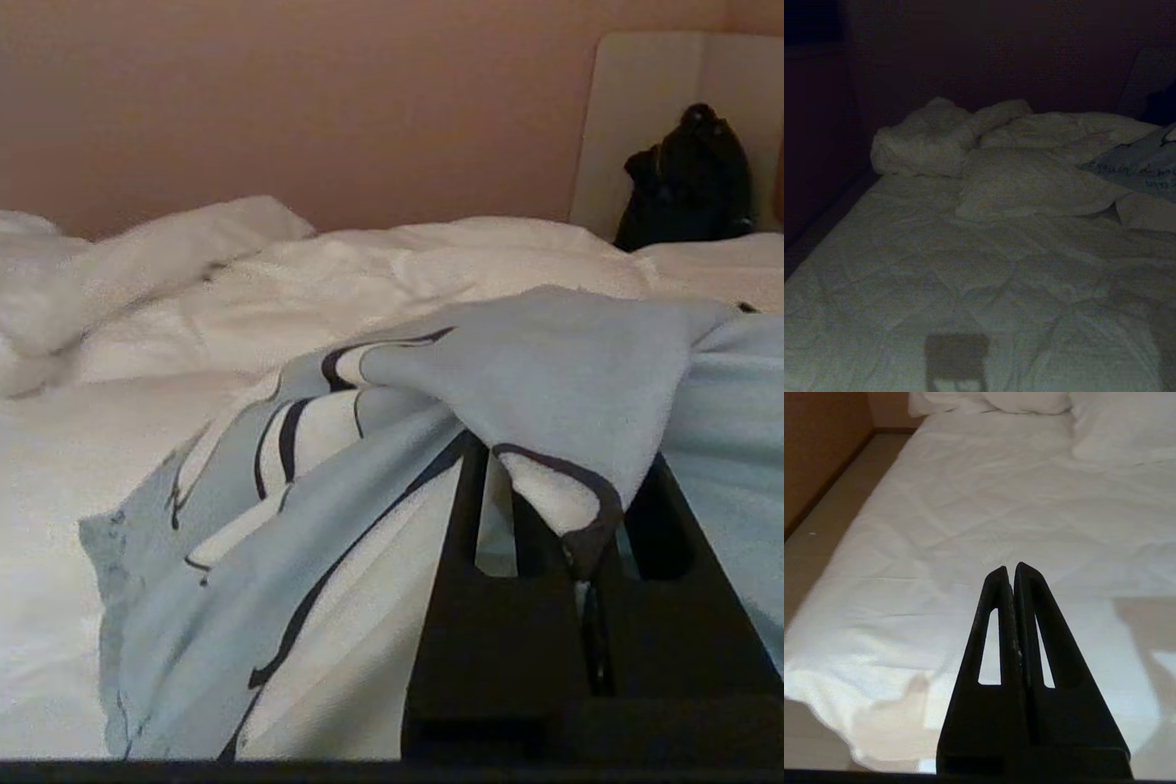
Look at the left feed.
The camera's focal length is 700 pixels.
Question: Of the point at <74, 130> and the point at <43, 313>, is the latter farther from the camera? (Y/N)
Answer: N

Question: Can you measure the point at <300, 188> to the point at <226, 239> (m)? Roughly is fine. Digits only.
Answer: 0.7

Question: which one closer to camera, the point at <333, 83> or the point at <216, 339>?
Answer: point at <216, 339>

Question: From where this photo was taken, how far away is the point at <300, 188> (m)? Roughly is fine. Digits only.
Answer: 2.1

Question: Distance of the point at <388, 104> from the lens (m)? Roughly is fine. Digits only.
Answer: 2.0

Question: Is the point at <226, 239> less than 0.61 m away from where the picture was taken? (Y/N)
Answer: N

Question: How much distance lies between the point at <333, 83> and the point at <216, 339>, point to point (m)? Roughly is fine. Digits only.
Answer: 1.1

